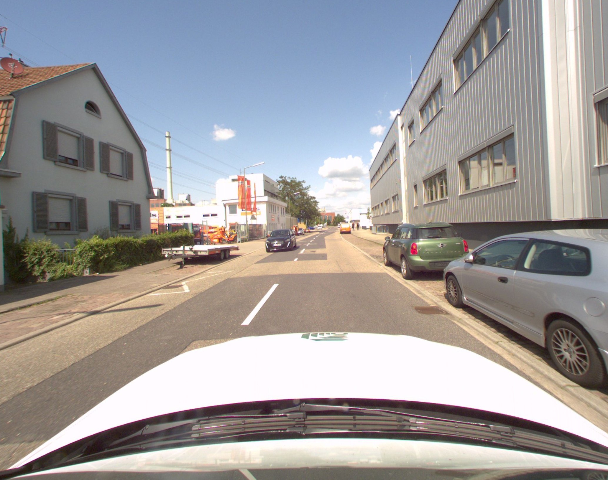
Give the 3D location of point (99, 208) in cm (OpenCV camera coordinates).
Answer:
(-1079, -167, 1582)

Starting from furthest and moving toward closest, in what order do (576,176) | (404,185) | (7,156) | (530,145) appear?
(404,185) > (7,156) > (530,145) > (576,176)

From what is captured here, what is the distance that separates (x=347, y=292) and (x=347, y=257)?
701 centimetres

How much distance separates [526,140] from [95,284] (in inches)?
544

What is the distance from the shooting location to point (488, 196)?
34.8 feet

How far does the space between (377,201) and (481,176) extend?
30754 millimetres

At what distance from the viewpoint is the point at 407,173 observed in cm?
2344

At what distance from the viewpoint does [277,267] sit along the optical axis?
11.2 meters

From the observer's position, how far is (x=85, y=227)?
48.8ft

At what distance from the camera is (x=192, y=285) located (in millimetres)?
8573

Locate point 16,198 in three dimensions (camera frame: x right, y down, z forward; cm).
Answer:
(-1110, -163, 1172)

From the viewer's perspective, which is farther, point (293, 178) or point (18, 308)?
point (293, 178)

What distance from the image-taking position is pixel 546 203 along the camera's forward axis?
7.46m

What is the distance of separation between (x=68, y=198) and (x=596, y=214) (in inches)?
781

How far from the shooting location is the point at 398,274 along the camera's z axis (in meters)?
8.75

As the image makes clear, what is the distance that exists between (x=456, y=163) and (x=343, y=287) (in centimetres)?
1012

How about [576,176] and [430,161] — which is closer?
[576,176]

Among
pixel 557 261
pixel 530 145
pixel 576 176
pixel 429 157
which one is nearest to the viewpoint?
pixel 557 261

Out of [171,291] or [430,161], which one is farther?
[430,161]

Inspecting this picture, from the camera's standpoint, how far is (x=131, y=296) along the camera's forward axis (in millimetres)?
7626

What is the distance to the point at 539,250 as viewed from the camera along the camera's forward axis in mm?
3474

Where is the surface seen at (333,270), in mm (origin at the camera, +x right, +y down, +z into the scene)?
(1047, 1004, 9828)

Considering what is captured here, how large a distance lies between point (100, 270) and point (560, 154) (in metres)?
16.0
